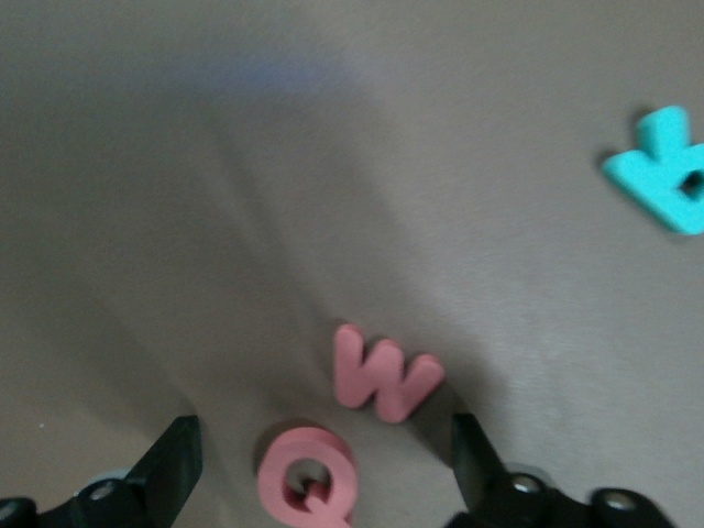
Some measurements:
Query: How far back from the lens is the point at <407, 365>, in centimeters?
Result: 14 cm
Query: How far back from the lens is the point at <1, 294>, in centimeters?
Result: 15 cm
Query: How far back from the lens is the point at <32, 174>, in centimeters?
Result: 14 cm
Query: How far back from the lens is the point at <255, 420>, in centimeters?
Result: 15 cm
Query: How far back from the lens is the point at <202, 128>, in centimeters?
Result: 14 cm
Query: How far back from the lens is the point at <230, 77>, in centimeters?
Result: 14 cm
